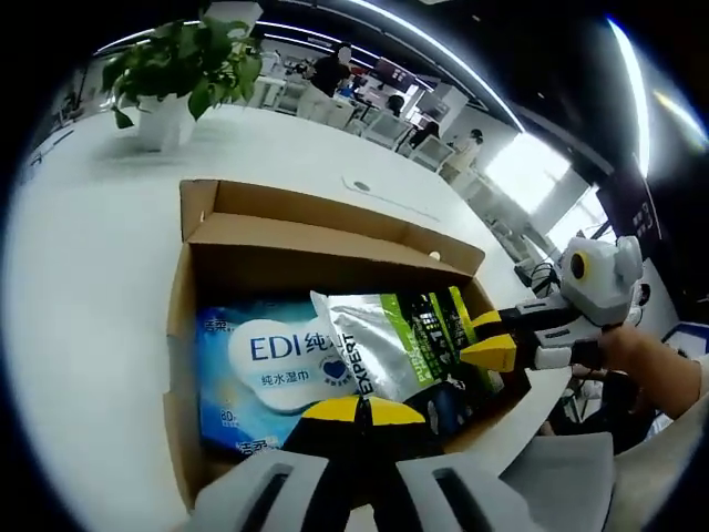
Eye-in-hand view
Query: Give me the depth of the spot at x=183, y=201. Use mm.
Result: Close to 101 millimeters.
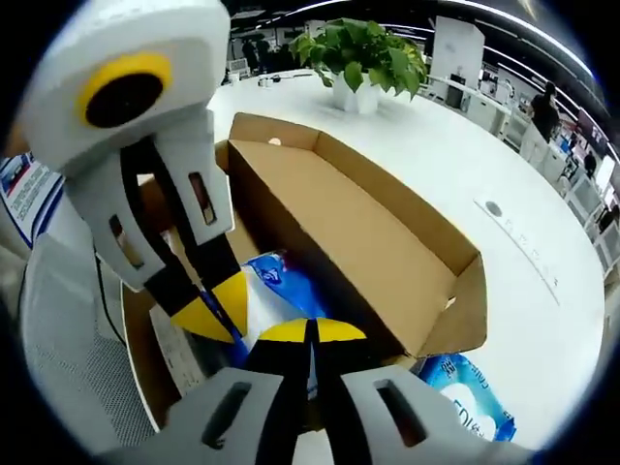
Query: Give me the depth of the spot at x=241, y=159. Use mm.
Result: Close to 205 millimeters.
